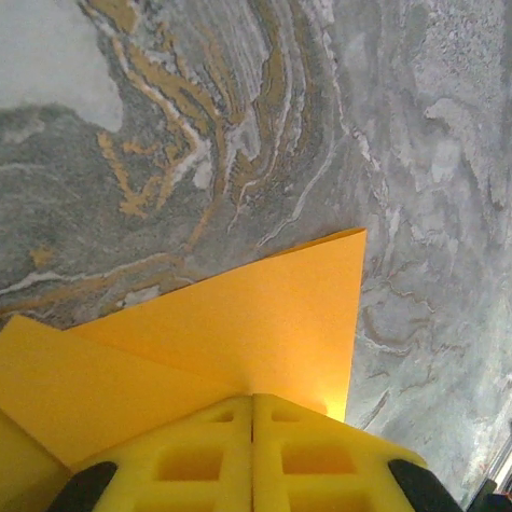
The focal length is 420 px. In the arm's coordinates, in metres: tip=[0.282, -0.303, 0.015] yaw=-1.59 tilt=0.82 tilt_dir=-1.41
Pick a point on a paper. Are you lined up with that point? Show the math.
Paper: at (260, 313)
Going straight down, the gripper lands at: (242, 414)
Gap right in the picture ≈ 0.004 m
Gap up in the picture ≈ 0.025 m
Picture right, in the arm's axes = (cos(yaw), sin(yaw)) = (cos(-1.59), sin(-1.59)) = (-0.019, -1.000)
Picture up, in the arm's axes = (-sin(yaw), cos(yaw)) = (1.000, -0.019)
Move = gap right · picture right + gap up · picture up = 0.004 · (-0.019, -1.000) + 0.025 · (1.000, -0.019) = (0.025, -0.004) m
Target = tip + move = (0.282, -0.303) + (0.025, -0.004) = (0.307, -0.307) m
Length of the move = √(0.025² + (-0.004)²) = 0.025 m
Lined up (within 0.02 m)? 0.025 ≥ 0.02, so no
